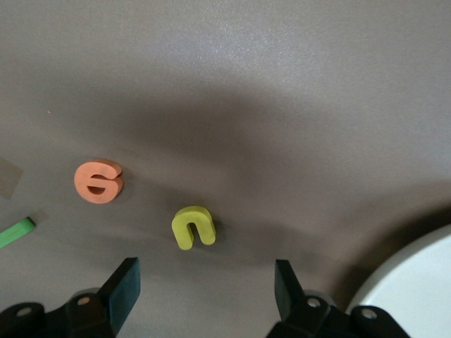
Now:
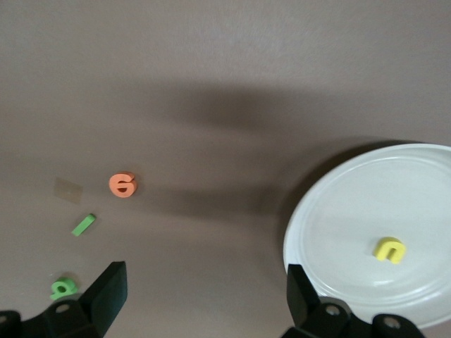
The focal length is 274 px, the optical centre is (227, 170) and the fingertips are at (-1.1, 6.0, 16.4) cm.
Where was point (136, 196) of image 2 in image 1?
[117, 205]
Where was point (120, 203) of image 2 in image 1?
[86, 210]
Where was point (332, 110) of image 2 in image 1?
out of view
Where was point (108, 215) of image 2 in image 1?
[59, 226]
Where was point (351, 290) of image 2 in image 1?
out of view
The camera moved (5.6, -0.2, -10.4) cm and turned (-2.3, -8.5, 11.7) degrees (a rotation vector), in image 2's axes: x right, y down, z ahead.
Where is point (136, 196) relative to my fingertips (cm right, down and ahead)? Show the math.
Same point in image 1: (117, 205)
Lens distortion: small
With the camera's turn undone = (117, 205) rotated by (2.3, 8.5, -11.7) degrees = (170, 209)
Parallax in x = 170 - 136 = 34 px
Pixels from centre = 170 - 227 = -57 px
Depth = (focal length * move right - pixels from centre * move ahead) / parallax = (274 * 5.6 - (-57) * (-10.4)) / 34 = (1534.4 - 592.8) / 34 = 941.6 / 34 = 27.7 cm
Right of the camera = (x - centre x) * depth / focal length = (136 - 227) * 27.7 / 274 = -9.2 cm
Down from the camera = (y - centre y) * depth / focal length = (196 - 170) * 27.7 / 274 = 2.6 cm
Offset = (right, down, depth) - fingertips = (-9.2, 2.6, 27.7) - (-1.1, 6.0, 16.4) = (-8.1, -3.4, 11.3) cm
Would the fingertips close on that exact spot? no
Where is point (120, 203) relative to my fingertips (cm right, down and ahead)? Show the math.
Same point in image 1: (86, 210)
Lens distortion: small
With the camera's turn undone = (86, 210) rotated by (2.3, 8.5, -11.7) degrees = (144, 219)
Parallax in x = 144 - 120 = 24 px
Pixels from centre = 144 - 227 = -83 px
Depth = (focal length * move right - pixels from centre * move ahead) / parallax = (274 * 5.6 - (-83) * (-10.4)) / 24 = (1534.4 - 863.2) / 24 = 671.2 / 24 = 28.0 cm
Right of the camera = (x - centre x) * depth / focal length = (120 - 227) * 28.0 / 274 = -10.9 cm
Down from the camera = (y - centre y) * depth / focal length = (203 - 170) * 28.0 / 274 = 3.4 cm
Offset = (right, down, depth) - fingertips = (-10.9, 3.4, 28.0) - (-1.1, 6.0, 16.4) = (-9.8, -2.6, 11.6) cm
Would the fingertips close on that exact spot? no
